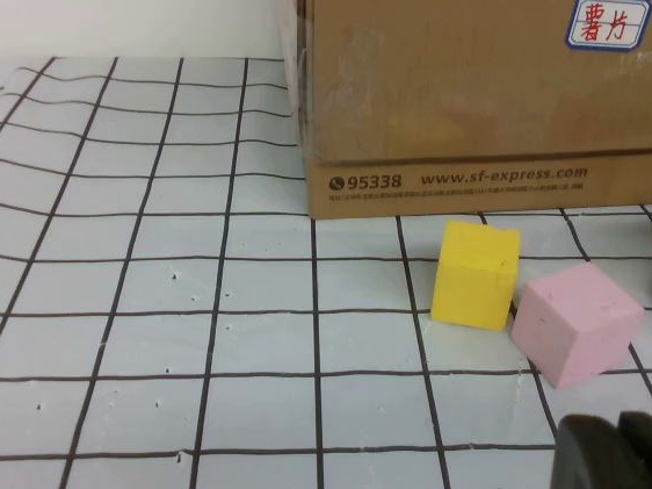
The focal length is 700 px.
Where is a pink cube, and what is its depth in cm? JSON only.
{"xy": [576, 323], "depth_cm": 29.2}
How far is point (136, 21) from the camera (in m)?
0.54
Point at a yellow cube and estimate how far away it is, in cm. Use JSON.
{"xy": [475, 275], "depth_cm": 32.0}
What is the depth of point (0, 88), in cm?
51.5
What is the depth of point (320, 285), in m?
0.36
